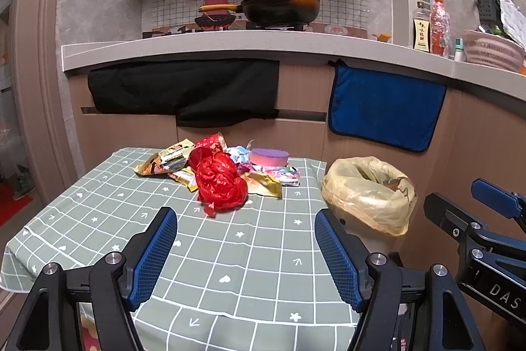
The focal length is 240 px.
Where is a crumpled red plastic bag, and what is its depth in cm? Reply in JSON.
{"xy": [219, 182], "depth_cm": 42.5}
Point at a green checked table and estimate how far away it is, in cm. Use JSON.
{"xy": [205, 257], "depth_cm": 32.4}
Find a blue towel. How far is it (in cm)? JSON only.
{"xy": [385, 111], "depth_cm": 56.5}
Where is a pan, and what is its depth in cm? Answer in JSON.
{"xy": [278, 8], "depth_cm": 69.7}
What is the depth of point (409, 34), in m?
0.753
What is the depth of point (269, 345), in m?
0.191
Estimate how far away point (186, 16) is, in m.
1.099
